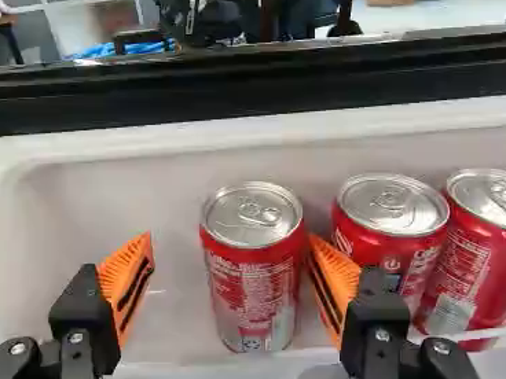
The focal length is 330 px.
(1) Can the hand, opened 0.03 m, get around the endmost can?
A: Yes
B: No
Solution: B
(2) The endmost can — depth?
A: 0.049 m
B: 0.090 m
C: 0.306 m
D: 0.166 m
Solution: D
